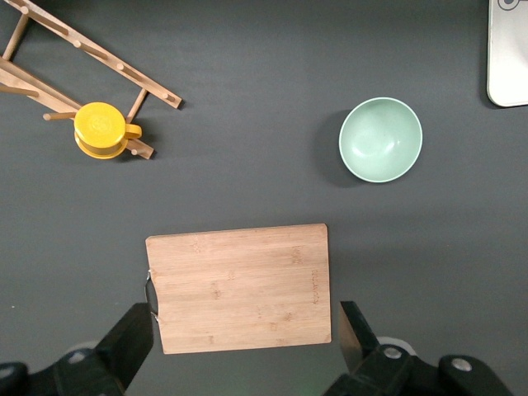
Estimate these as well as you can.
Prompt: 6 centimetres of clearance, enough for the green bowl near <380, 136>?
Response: No

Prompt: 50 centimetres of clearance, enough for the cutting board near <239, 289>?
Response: Yes

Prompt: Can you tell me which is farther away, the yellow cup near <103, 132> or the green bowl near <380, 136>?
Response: The green bowl is farther.

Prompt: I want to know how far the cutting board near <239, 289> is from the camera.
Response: It's about 600 millimetres away.

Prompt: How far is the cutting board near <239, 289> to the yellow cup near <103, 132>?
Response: Roughly 352 millimetres in a straight line.

